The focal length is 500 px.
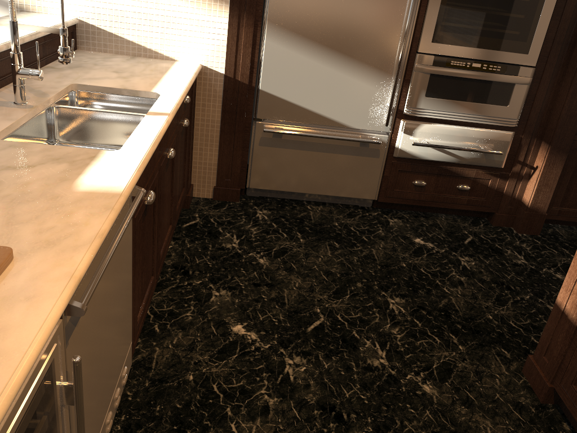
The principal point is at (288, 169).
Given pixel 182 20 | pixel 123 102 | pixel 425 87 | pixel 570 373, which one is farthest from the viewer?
pixel 425 87

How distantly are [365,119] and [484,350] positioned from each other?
1.52m

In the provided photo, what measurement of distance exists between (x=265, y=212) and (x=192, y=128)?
725 mm

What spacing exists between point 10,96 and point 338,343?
1759 mm

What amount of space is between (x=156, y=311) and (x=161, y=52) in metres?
1.54

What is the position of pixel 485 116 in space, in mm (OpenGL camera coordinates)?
(1279, 343, -3222)

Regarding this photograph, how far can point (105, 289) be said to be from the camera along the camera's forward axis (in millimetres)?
1402

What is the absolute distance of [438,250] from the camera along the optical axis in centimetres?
314

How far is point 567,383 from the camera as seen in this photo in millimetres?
1970

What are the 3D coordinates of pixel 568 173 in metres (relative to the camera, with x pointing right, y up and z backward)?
(1.93, -0.03, -3.42)

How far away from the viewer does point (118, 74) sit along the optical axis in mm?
2576

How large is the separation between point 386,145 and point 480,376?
1.57 m

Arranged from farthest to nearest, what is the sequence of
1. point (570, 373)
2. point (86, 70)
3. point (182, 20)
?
point (182, 20) > point (86, 70) > point (570, 373)

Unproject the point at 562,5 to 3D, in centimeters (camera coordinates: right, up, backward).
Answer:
(164, 98, -298)

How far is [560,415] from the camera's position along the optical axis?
2.04m

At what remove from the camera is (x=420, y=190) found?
3447 mm

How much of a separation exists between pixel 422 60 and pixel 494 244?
4.30ft

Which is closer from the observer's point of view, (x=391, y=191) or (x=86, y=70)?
(x=86, y=70)

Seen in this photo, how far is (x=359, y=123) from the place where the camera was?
3.22 m

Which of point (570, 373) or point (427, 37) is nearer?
point (570, 373)

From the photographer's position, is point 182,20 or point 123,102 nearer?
point 123,102

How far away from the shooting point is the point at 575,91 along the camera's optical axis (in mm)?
3089

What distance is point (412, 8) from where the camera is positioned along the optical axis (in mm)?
2902
